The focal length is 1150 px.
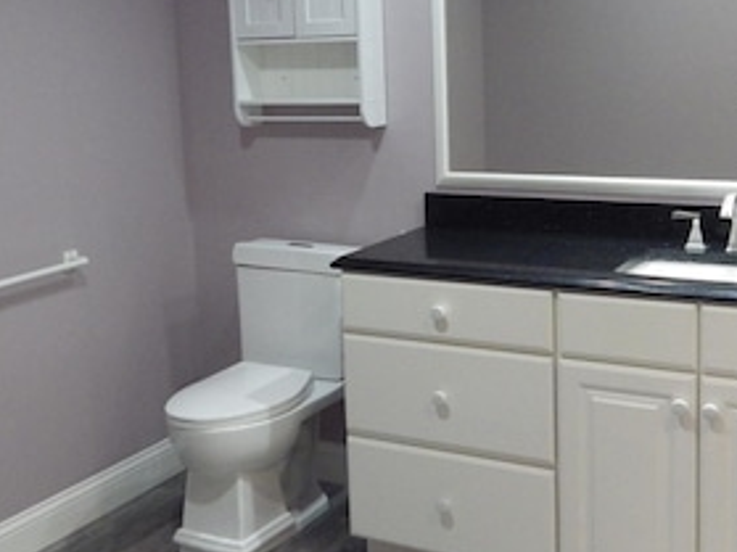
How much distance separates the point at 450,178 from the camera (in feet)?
10.7

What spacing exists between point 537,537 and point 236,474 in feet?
2.65

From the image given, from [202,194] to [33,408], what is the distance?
2.91ft

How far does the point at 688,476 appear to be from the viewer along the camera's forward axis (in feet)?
8.39

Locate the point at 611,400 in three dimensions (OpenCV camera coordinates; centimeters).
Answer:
(54, 27, 262)

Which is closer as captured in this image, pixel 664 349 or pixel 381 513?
pixel 664 349

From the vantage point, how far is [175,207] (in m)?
3.67

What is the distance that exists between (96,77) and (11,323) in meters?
0.75

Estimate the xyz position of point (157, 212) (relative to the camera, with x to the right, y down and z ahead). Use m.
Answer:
(-0.66, -0.20, 3.59)

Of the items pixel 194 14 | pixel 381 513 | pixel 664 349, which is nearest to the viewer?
pixel 664 349

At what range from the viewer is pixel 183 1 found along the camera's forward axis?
3.57m

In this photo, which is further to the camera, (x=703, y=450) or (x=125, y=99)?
(x=125, y=99)

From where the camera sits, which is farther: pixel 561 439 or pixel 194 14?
pixel 194 14

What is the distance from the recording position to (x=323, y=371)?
338cm

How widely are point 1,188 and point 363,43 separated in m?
1.07

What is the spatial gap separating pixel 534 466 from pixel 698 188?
82cm

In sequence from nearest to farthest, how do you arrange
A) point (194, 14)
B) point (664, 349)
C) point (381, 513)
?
1. point (664, 349)
2. point (381, 513)
3. point (194, 14)

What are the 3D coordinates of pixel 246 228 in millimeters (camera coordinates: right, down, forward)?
(-385, -152, 3630)

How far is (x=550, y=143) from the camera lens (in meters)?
3.13

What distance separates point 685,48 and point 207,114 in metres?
1.49

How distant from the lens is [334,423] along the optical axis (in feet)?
11.8

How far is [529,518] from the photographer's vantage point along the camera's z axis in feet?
9.11

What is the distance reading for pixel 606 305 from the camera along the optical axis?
2.57 meters
